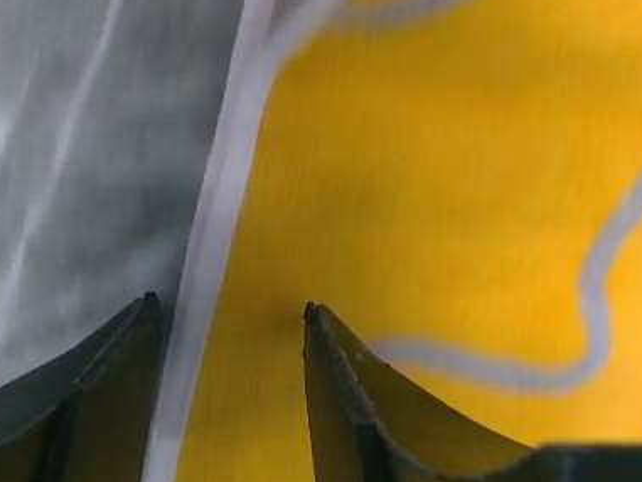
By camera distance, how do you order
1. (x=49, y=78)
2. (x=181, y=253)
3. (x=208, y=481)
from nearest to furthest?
(x=49, y=78) → (x=181, y=253) → (x=208, y=481)

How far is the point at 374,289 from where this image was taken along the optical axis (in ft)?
0.534

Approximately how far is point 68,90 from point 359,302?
8.3 centimetres

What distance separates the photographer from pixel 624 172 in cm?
17.2

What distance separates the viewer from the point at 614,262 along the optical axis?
0.181 metres

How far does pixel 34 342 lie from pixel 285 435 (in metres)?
0.068

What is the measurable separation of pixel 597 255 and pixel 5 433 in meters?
0.153

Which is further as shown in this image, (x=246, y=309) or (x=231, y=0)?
(x=246, y=309)

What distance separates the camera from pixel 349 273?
160 mm

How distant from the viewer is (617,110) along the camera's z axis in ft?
0.545

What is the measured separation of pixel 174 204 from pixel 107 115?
0.079 feet

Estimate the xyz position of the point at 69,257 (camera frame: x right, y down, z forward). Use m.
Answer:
(-0.055, 0.003, 0.140)

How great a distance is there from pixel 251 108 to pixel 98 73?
3.2 centimetres

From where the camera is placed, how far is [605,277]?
0.597 ft

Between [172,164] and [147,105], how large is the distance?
0.045 ft

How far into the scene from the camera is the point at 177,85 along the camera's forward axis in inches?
5.32

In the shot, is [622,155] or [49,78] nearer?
[49,78]

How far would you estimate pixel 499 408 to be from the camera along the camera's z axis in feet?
0.612

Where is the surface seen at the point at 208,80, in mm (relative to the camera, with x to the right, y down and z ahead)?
(-24, -34, 137)

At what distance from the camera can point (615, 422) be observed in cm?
20.3

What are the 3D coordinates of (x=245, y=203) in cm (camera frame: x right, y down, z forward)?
(-1.7, -0.8, 14.5)

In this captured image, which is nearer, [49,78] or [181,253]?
[49,78]

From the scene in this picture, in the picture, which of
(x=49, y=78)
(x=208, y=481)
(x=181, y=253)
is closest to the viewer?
(x=49, y=78)
